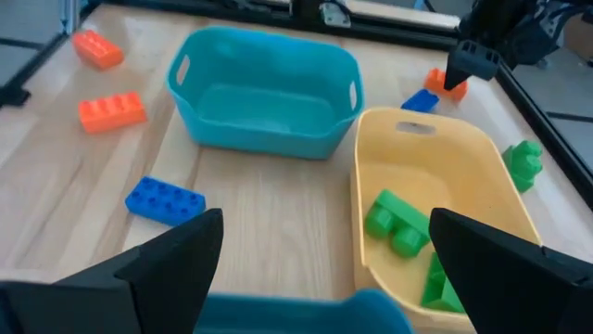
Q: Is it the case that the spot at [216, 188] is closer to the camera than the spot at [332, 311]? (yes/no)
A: no
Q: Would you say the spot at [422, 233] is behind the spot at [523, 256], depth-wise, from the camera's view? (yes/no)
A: yes
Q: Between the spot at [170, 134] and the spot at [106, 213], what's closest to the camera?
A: the spot at [106, 213]
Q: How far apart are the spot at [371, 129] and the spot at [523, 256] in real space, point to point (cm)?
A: 25.9 cm
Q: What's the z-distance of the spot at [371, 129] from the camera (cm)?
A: 31.8 cm
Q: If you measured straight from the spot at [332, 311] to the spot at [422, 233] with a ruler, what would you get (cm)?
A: 11.9 cm
